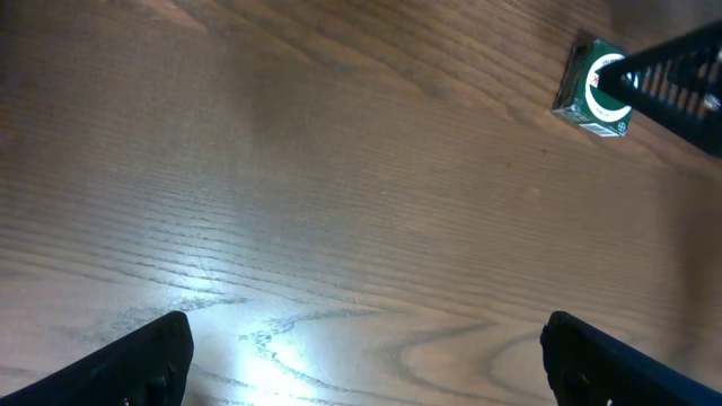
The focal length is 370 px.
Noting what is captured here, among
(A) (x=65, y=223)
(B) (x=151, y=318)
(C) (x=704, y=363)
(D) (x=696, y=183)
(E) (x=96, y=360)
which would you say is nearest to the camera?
(E) (x=96, y=360)

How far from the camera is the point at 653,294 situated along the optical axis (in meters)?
0.391

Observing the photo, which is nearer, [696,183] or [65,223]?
[65,223]

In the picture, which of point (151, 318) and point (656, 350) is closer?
point (151, 318)

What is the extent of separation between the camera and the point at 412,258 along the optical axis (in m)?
0.309

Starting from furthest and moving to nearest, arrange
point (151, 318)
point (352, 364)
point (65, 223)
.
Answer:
point (352, 364) > point (151, 318) > point (65, 223)

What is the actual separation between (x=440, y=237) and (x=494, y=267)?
0.063m

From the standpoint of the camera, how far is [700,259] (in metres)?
0.402

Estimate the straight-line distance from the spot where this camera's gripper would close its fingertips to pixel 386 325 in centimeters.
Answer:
22.7

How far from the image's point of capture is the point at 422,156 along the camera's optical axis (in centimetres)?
29.9

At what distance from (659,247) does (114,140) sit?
0.506m

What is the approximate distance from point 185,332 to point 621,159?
40.2cm

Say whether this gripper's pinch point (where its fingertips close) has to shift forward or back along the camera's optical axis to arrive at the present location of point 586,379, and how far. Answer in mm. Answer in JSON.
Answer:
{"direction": "back", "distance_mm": 20}

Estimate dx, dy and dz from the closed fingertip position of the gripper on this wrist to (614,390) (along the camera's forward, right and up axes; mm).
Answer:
(-29, 47, 0)

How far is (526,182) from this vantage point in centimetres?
32.9

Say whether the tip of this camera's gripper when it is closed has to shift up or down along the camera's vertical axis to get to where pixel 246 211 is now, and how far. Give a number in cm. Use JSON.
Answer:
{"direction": "up", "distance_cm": 2.8}

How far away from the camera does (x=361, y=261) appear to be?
0.297 m

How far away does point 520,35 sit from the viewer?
30.7cm

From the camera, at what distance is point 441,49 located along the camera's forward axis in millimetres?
291

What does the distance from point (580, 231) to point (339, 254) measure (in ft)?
0.780

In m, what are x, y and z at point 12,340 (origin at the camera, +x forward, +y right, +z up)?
(0.240, -0.232, -0.089)

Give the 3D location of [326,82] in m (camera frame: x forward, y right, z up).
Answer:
(0.271, -0.028, 0.090)

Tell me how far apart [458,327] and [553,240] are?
122 mm

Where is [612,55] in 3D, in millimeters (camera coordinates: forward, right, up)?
(305, 209, 125)

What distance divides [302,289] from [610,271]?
310 millimetres

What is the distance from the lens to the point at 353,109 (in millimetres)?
279
